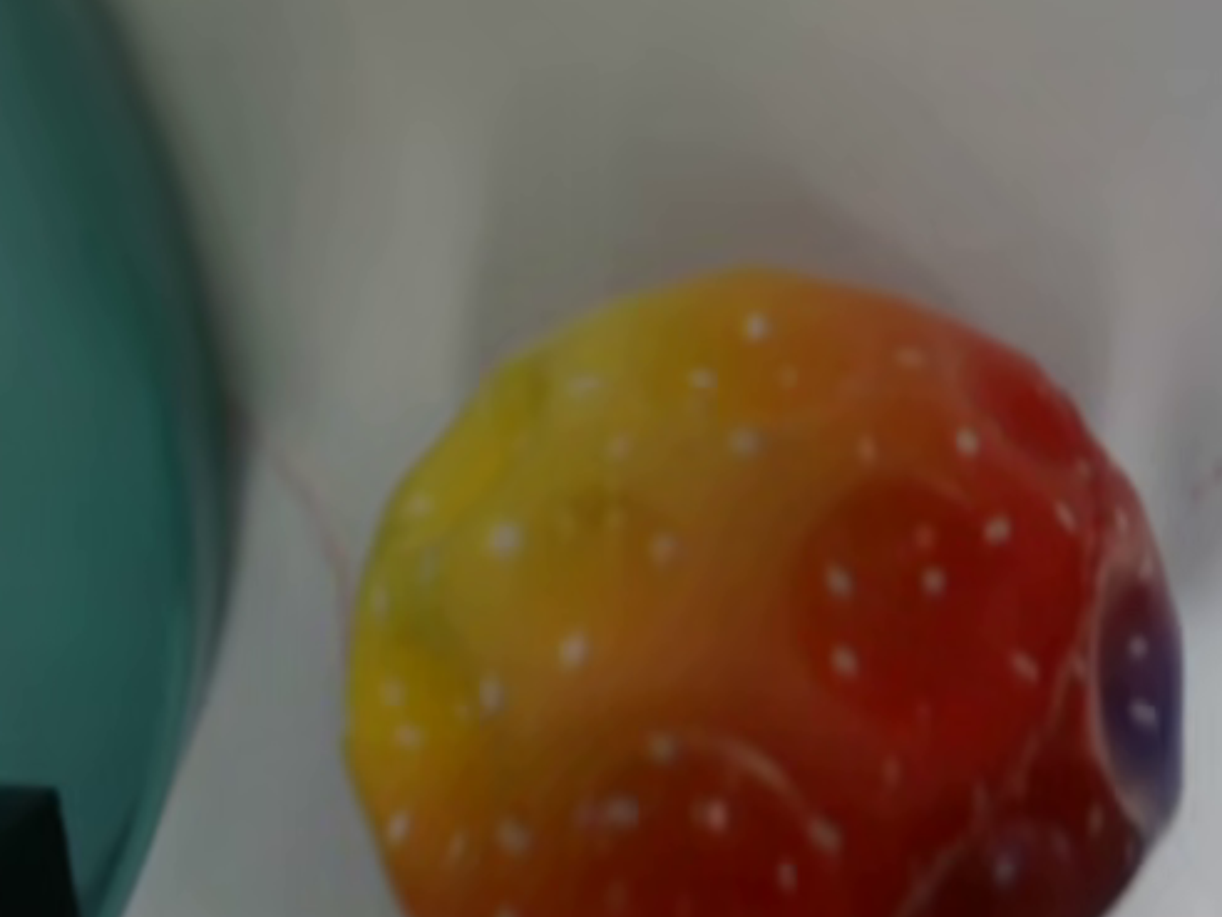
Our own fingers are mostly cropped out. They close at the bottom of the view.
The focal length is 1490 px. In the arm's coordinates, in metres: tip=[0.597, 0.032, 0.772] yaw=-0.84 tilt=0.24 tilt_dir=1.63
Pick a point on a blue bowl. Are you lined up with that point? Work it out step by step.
Blue bowl: pixel (38, 463)
Spot straight below the gripper: (691, 900)
Gap right in the picture ≈ -0.083 m
Gap up in the picture ≈ 0.023 m
Picture right, in the arm's axes = (cos(yaw), sin(yaw)) = (cos(-0.84), sin(-0.84)) = (0.667, -0.745)
Picture up, in the arm's axes = (-sin(yaw), cos(yaw)) = (0.745, 0.667)
Move = gap right × picture right + gap up × picture up = -0.083 × (0.667, -0.745) + 0.023 × (0.745, 0.667) = (-0.038, 0.077) m
Target = tip + move = (0.597, 0.032) + (-0.038, 0.077) = (0.559, 0.109) m
Distance to move = √((-0.038)² + 0.077²) = 0.086 m
Lined up (within 0.02 m)? 0.086 ≥ 0.02, so no
